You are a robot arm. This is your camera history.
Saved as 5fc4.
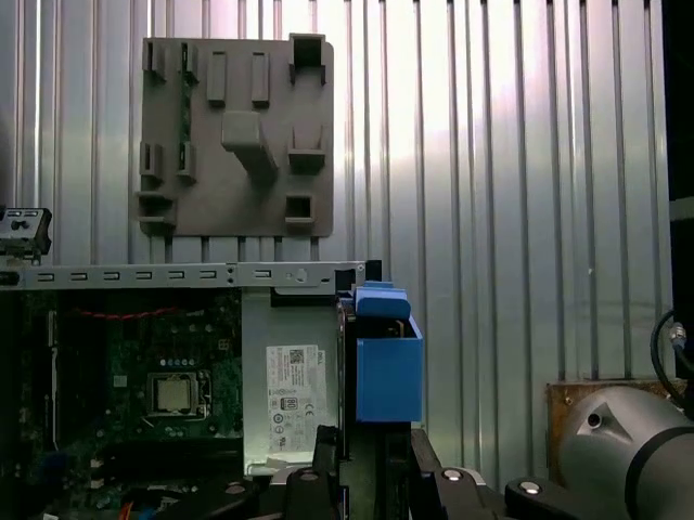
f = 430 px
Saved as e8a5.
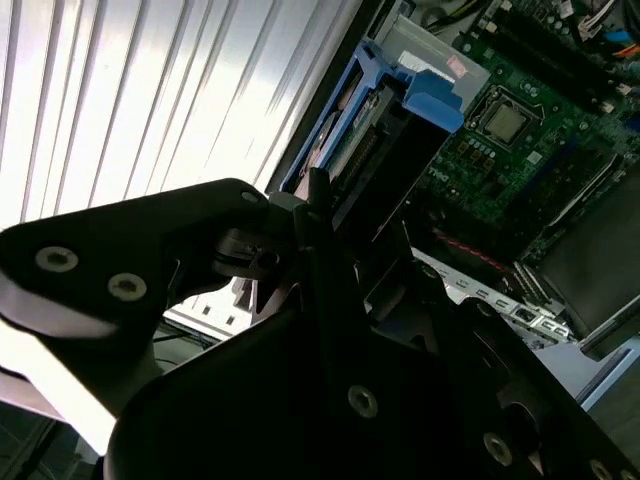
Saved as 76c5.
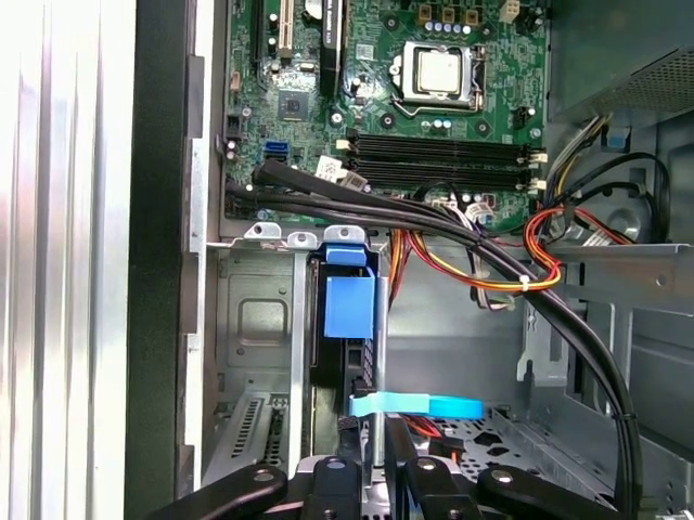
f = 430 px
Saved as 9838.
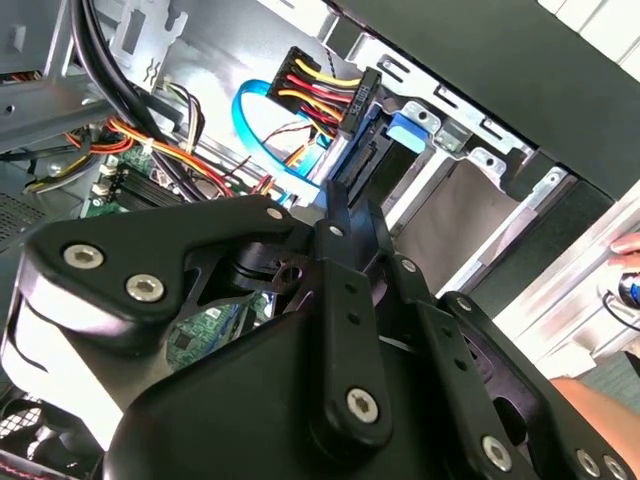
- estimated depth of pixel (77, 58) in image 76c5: 316 mm
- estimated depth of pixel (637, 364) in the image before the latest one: 293 mm
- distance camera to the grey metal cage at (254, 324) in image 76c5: 331 mm
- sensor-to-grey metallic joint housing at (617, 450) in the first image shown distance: 405 mm
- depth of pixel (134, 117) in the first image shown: 464 mm
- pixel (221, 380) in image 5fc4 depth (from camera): 444 mm
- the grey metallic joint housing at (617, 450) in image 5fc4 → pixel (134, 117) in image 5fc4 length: 599 mm
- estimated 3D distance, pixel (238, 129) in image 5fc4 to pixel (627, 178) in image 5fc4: 445 mm
